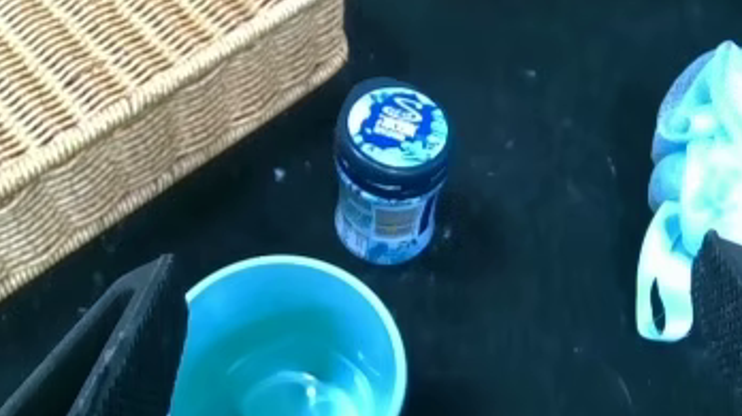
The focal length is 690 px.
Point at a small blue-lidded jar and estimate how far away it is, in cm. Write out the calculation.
Pixel: (393, 124)
Edges: (337, 171), (446, 171)
Span in the image = 446 - 337 = 109 px
Real span ≈ 4.5 cm
Distance from the camera = focal length · real span / span in the image = 690 · 4.5 / 109 = 28.5 cm
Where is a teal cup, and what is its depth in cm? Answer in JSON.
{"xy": [291, 387], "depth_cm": 30.2}
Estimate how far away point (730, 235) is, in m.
0.291
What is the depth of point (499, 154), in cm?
37.1
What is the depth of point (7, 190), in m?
0.272
